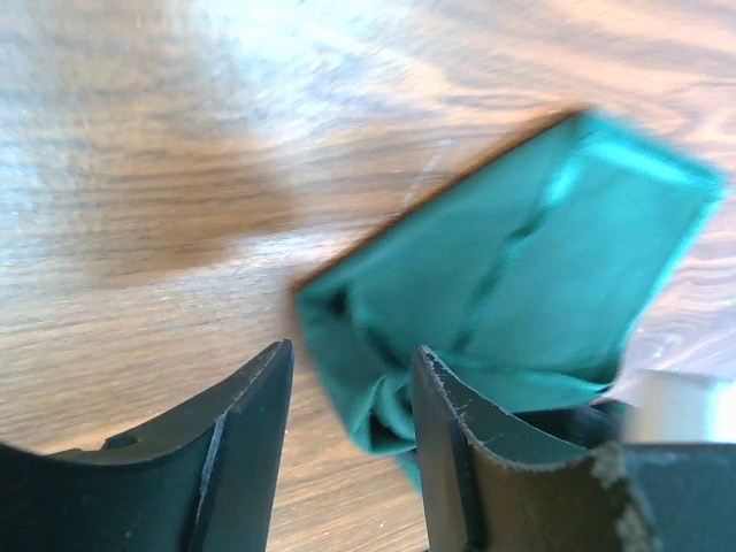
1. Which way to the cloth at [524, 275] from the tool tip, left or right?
Right.
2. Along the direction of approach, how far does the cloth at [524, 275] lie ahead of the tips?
About 9.2 cm.
